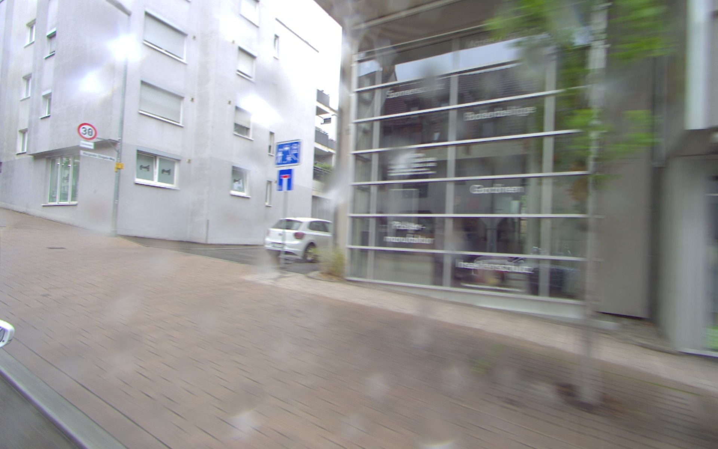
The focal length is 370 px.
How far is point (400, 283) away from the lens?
796 cm

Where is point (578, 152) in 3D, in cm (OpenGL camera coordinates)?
(205, 75, -348)

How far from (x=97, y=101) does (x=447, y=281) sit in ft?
49.7

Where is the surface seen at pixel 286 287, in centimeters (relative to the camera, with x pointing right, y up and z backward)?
(-151, -104, -752)

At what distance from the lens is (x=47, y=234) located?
39.9 ft

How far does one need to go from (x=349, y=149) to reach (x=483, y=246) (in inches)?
182

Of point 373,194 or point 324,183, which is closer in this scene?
point 373,194

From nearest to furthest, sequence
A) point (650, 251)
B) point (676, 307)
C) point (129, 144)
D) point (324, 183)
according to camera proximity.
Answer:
point (676, 307) → point (650, 251) → point (129, 144) → point (324, 183)

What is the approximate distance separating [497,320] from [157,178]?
1488 cm

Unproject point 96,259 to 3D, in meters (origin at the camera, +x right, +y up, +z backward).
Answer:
(-6.42, -0.57, -8.98)

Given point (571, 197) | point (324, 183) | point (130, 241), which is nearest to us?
point (571, 197)

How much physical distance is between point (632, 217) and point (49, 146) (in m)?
21.5

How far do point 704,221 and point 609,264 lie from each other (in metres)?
1.76

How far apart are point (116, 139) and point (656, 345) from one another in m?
16.9

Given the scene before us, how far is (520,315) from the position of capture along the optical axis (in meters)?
6.60

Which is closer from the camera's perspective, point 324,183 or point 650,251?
point 650,251

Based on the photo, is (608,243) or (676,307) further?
(608,243)

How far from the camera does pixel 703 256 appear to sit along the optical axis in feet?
17.2

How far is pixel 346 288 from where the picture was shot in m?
7.98

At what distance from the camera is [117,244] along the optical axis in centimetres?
1247

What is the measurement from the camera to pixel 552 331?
5819mm

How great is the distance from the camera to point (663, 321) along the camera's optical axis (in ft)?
19.8

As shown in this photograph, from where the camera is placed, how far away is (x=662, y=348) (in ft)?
17.7
